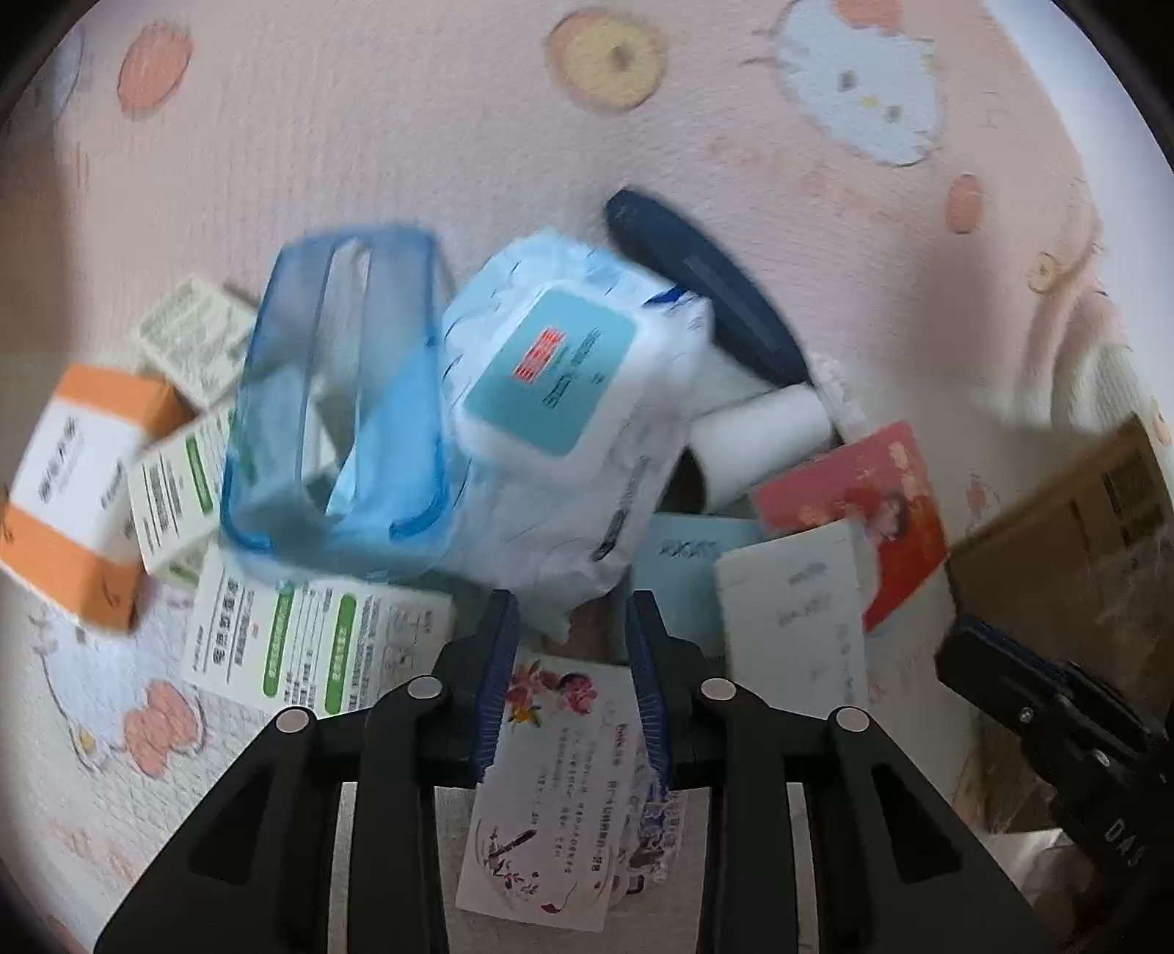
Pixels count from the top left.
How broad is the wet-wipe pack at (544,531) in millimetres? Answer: 82mm
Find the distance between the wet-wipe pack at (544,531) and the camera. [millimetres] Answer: 138mm
